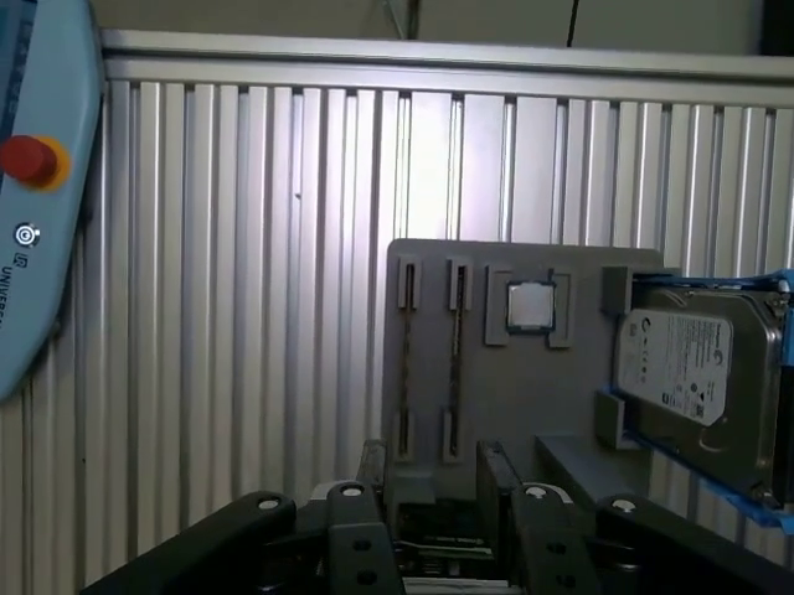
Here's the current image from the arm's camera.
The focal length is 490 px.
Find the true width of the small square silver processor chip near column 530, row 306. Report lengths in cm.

roughly 3 cm

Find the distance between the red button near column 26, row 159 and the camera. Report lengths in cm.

roughly 31 cm

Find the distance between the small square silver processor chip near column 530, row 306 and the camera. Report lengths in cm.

roughly 35 cm

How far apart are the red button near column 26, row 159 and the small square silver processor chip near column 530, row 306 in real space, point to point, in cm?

roughly 35 cm

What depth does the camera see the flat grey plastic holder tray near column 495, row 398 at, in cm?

roughly 37 cm

